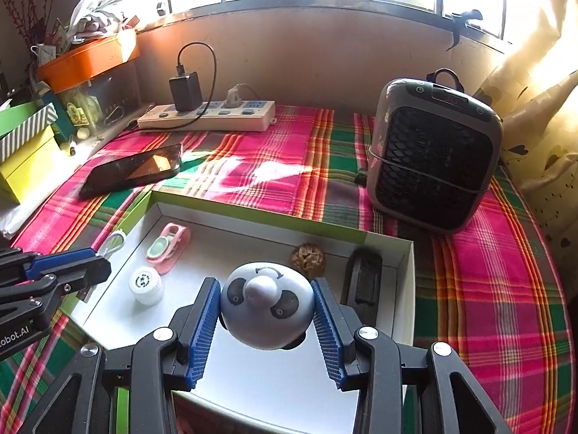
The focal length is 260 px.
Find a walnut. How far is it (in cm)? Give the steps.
Location: (306, 259)
Opposite edges: (294, 249), (324, 271)
Size in the image = √((324 - 294)² + (271 - 249)²) = 37 px
True size ≈ 2.8 cm
Distance from the camera = focal length · true size / size in the image = 260 · 2.8 / 37 = 19.7 cm
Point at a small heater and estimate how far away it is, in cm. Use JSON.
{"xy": [434, 151], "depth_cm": 16.6}
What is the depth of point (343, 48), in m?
0.370
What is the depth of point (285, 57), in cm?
42.2
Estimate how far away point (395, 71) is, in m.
0.359
